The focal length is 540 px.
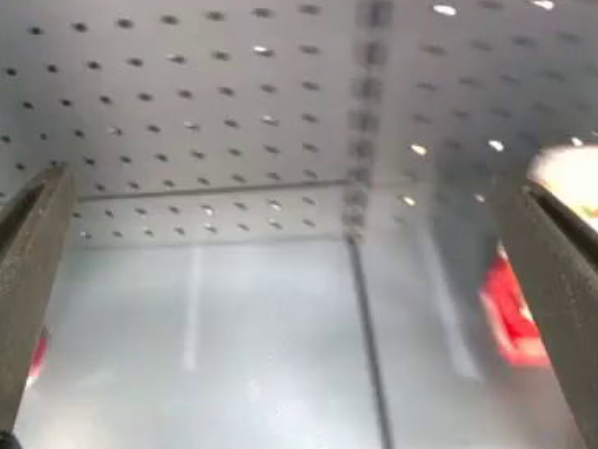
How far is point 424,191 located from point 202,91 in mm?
175

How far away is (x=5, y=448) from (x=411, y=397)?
319mm

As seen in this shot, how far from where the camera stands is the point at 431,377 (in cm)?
35.9

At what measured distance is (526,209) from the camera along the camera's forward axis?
108mm

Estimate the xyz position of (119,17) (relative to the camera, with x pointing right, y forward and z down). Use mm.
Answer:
(-98, 277, -112)

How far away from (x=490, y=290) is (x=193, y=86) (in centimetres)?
24.7

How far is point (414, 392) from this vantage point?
353 mm

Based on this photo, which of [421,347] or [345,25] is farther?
[421,347]

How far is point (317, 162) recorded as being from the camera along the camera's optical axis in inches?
14.20

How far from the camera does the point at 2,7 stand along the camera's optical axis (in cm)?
27.1

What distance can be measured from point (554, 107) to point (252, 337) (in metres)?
0.25

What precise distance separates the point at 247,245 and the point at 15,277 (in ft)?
1.11

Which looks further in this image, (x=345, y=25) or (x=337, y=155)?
(x=337, y=155)

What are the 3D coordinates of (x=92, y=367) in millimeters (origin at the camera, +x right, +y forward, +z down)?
(-146, 369, 101)

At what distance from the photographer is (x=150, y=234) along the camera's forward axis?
408mm

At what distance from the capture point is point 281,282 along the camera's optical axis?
15.92 inches

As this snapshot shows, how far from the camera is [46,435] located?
340mm

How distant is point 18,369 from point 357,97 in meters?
0.27

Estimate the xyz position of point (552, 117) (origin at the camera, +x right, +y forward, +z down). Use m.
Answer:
(0.160, 0.353, -0.069)

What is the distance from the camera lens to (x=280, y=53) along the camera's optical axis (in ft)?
0.97
